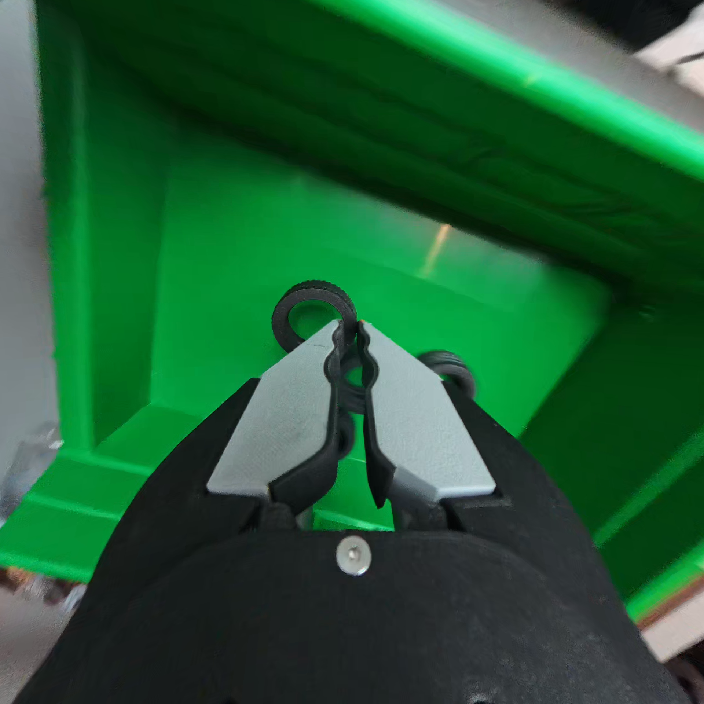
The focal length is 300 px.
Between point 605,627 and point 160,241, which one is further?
point 160,241

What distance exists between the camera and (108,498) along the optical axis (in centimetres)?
15.8

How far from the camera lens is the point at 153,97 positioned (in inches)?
5.13

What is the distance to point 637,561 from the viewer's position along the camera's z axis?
5.21 inches

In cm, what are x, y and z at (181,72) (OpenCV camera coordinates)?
(-6.2, -10.1, 10.6)

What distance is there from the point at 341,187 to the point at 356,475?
0.622ft

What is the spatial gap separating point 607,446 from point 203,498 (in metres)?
0.19

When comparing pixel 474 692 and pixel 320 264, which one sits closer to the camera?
pixel 474 692

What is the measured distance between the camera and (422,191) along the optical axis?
0.15 metres

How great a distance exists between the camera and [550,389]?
0.645ft

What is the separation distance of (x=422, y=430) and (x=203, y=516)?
0.05m

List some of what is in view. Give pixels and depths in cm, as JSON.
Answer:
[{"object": "black tyre", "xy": [312, 316], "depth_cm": 17.7}, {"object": "bin", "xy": [343, 114], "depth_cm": 9.7}]

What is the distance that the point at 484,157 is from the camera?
93 mm

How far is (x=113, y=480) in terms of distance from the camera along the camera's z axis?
6.54 inches

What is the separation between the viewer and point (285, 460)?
2.74 inches

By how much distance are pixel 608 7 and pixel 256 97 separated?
25.5cm

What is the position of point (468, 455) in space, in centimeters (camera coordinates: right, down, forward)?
(2.8, 2.5, 7.1)

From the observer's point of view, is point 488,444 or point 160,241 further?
point 160,241
